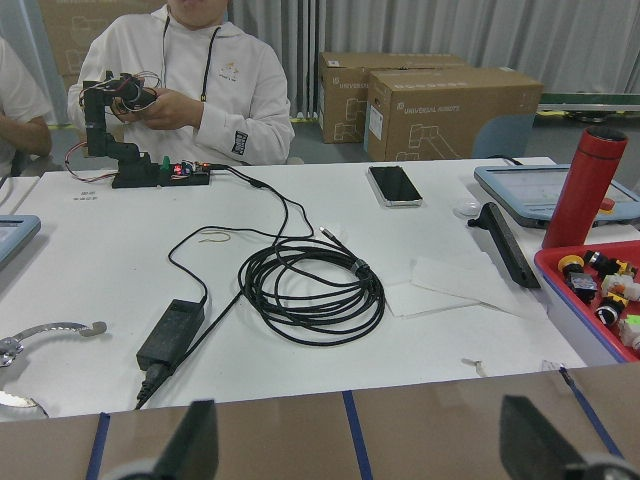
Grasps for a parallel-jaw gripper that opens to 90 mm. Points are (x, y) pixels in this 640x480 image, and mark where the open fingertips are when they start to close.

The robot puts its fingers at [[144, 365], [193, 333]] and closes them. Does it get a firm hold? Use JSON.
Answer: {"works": false, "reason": "too_narrow"}

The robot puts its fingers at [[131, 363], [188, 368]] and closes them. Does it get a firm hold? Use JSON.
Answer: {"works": true}

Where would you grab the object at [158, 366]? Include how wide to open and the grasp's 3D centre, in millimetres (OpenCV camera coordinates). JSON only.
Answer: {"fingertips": [[140, 343], [198, 358]], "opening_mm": 85, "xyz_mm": [-200, 145, 608]}

